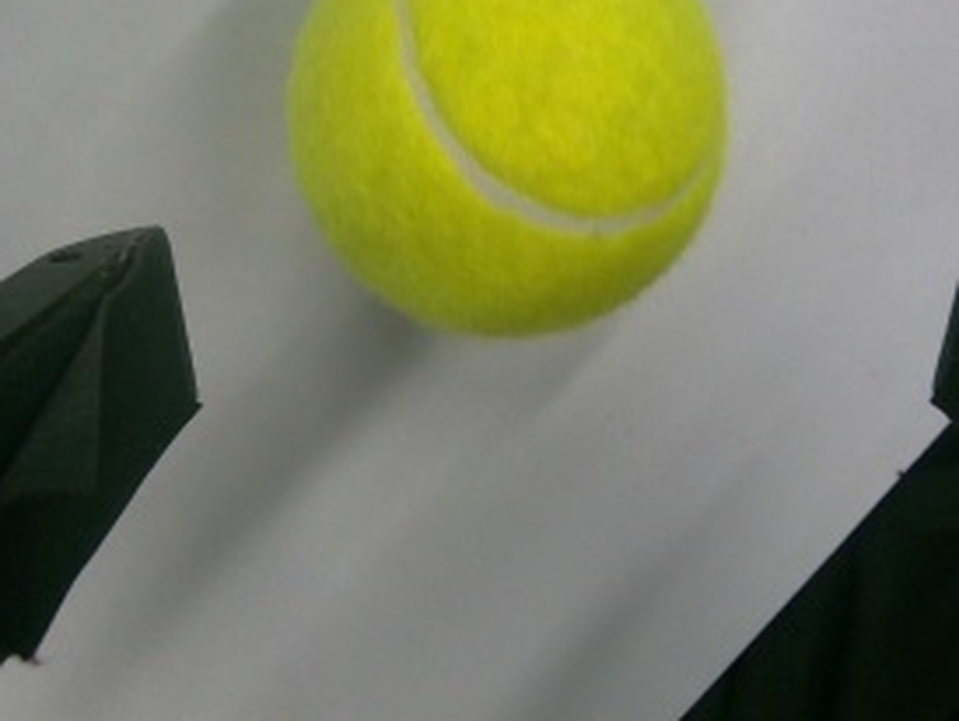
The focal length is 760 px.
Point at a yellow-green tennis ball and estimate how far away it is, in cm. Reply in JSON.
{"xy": [502, 89], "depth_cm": 9.1}
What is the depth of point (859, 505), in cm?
20.0
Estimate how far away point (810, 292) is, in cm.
18.1
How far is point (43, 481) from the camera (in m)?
0.064
